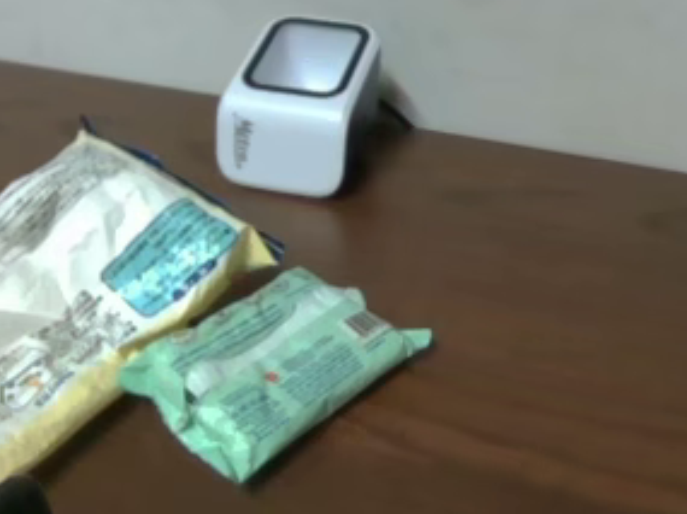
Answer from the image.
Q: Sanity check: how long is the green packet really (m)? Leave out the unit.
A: 0.106
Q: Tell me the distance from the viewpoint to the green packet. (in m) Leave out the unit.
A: 0.318
